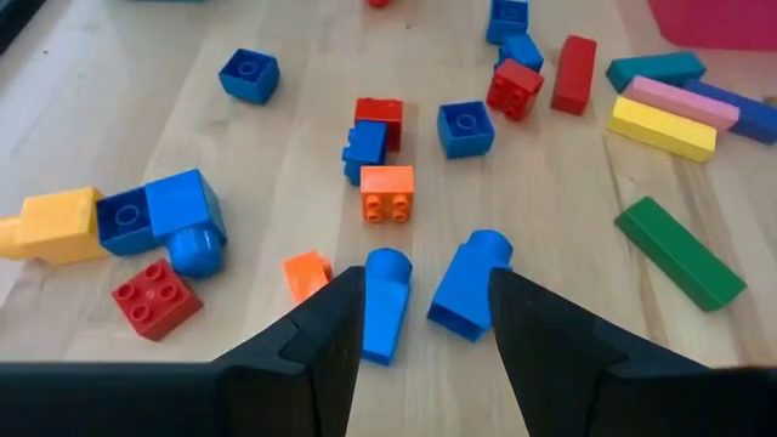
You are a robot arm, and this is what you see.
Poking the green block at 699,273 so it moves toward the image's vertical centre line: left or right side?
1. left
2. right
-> 2
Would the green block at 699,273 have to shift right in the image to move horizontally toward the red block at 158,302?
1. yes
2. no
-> 2
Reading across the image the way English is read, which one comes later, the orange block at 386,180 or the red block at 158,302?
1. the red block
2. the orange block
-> 2
